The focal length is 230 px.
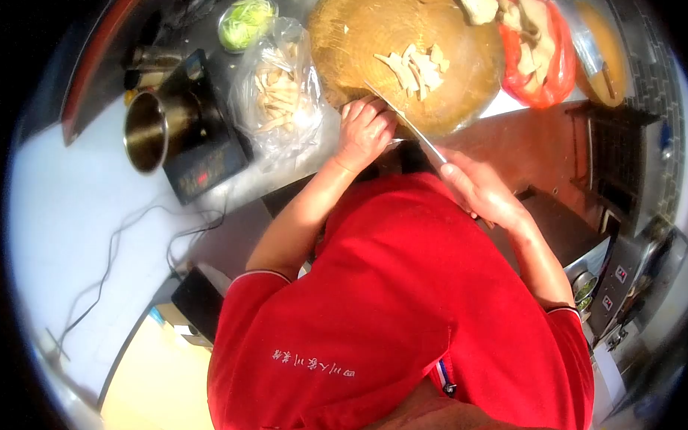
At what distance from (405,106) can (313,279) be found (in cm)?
33.4

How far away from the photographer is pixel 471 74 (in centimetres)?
33.0

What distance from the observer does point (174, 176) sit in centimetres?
54.4

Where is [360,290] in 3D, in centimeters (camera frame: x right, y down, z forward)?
(1.6, 7.8, 22.7)

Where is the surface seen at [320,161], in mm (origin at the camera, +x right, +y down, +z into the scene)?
(-58, -127, 537)

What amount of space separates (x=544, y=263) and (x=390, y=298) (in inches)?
9.98

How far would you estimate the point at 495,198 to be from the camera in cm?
26.0

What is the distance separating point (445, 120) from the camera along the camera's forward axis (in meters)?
0.380

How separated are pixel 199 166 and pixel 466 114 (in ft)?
2.129

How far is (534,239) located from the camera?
245mm

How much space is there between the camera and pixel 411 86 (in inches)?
13.99

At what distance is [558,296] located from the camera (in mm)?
226

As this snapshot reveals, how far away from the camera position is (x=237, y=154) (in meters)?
0.504

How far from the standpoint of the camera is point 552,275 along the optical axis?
233 millimetres

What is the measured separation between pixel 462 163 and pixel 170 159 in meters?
0.727

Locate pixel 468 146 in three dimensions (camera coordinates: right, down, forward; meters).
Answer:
(0.765, -0.438, 1.236)
